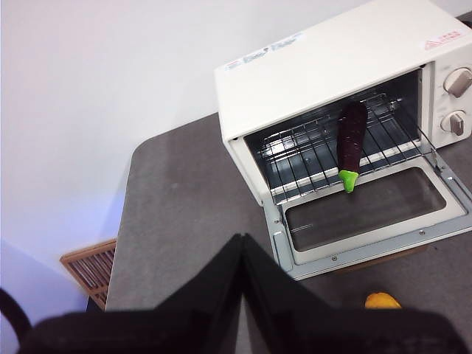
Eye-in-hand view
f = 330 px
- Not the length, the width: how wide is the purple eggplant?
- approx. 36 mm
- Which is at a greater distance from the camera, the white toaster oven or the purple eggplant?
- the purple eggplant
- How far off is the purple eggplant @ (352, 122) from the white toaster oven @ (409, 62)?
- approx. 119 mm
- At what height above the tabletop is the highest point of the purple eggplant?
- approx. 127 mm
